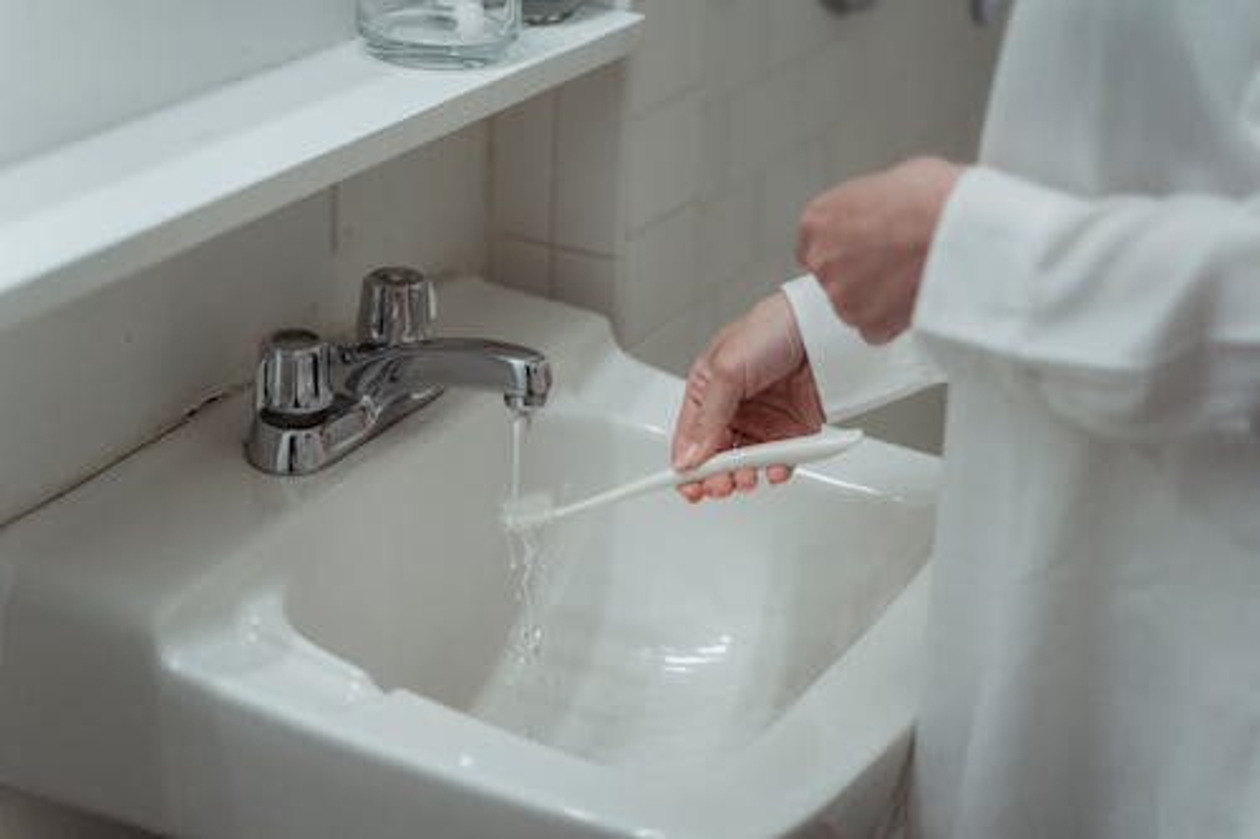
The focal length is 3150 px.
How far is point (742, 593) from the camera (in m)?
1.723
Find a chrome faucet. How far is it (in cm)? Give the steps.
Location: (374, 376)
Opposite edges: (255, 411), (540, 353)
Span in pixels = sqrt((540 - 255)^2 + (411 - 353)^2) = 291 px
Real span: about 14.7 cm
Distance = focal length * real span / span in pixels = 3150 * 14.7 / 291 = 159.1 cm
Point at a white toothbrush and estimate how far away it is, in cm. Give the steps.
Location: (671, 477)
Opposite edges: (502, 517), (860, 434)
Span in pixels = sqrt((860 - 502)^2 + (517 - 434)^2) = 367 px
Real span: about 17.7 cm
Distance = focal length * real span / span in pixels = 3150 * 17.7 / 367 = 151.9 cm
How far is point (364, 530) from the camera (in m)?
1.603
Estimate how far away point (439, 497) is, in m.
1.663
